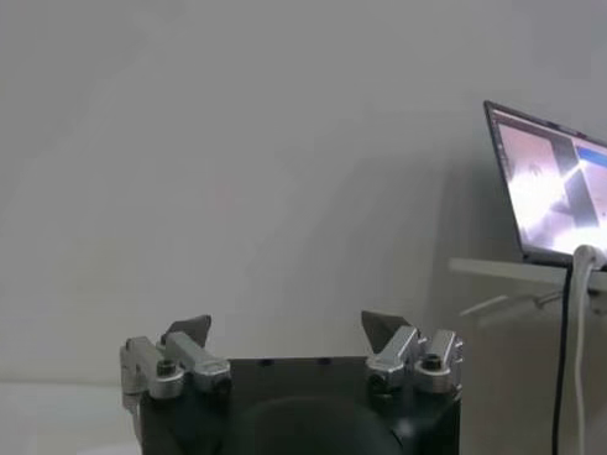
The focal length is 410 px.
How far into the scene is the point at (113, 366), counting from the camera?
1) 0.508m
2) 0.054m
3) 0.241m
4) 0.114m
1) 0.508m
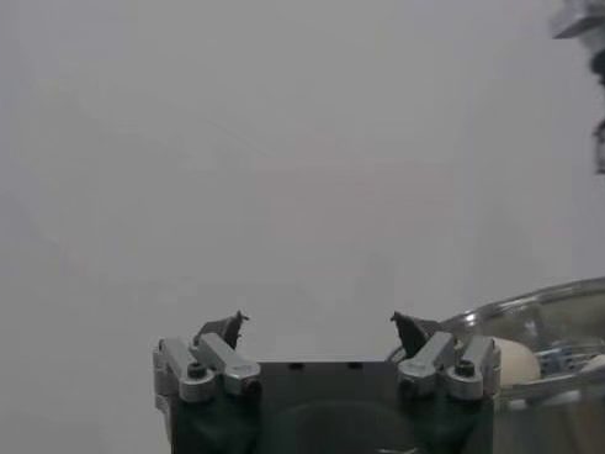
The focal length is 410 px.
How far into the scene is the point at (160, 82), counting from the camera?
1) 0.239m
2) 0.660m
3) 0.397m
2) 0.660m
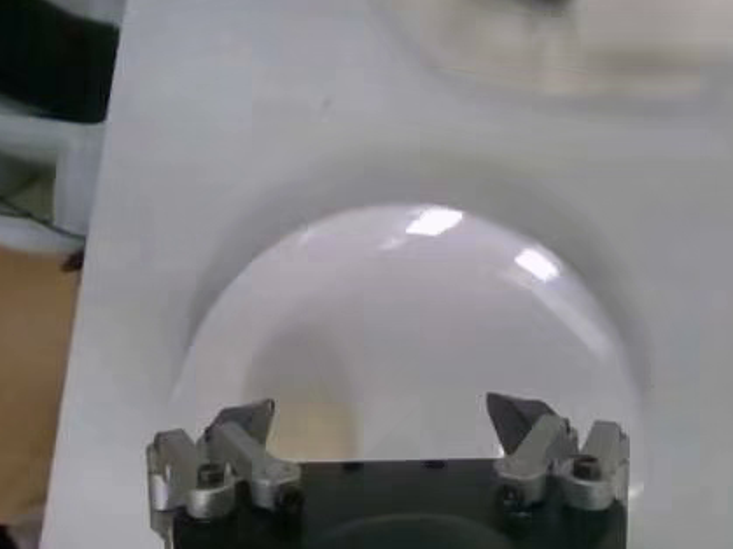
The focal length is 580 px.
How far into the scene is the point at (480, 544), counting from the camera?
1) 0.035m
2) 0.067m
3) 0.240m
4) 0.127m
4) 0.127m
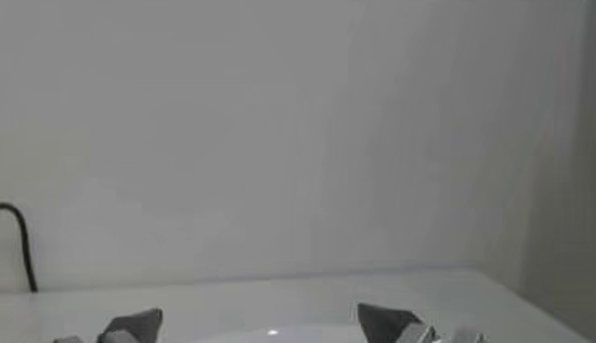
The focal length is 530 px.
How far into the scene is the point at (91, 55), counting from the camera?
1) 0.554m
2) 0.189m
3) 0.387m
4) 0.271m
1) 0.554m
